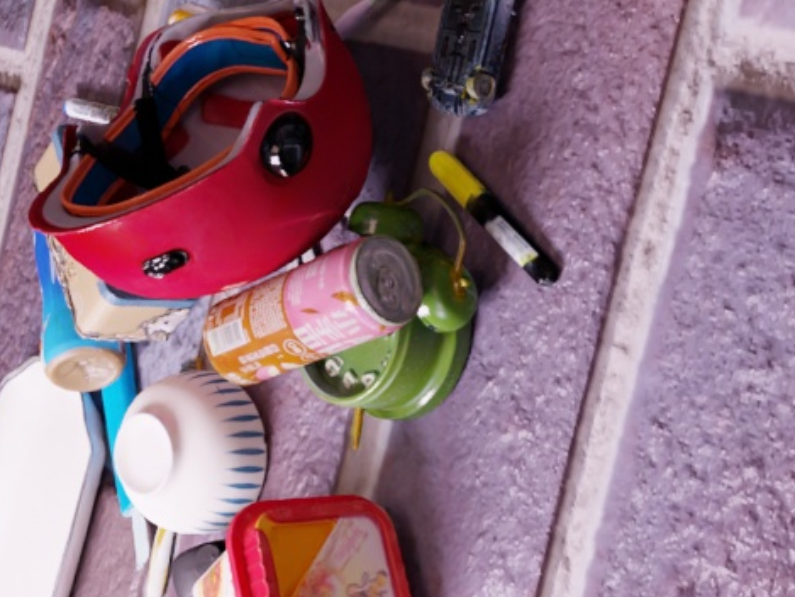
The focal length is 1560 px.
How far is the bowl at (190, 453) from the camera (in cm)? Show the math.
Edges: (191, 370), (191, 535)
Actual size ≈ 11.6 cm
Size in the image = 535 − 370 = 165 px
Depth = focal length × actual size / size in the image = 1560 × 11.6 / 165 = 109.7 cm
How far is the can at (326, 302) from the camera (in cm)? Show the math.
Edges: (204, 354), (420, 268)
Actual size ≈ 14.1 cm
Size in the image = √((420 − 204)² + (354 − 268)²) = 232 px
Depth = focal length × actual size / size in the image = 1560 × 14.1 / 232 = 94.8 cm
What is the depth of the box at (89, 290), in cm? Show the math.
Edges: (47, 143), (175, 329)
Actual size ≈ 17.4 cm
Size in the image = √((175 − 47)² + (329 − 143)²) = 226 px
Depth = focal length × actual size / size in the image = 1560 × 17.4 / 226 = 120.1 cm
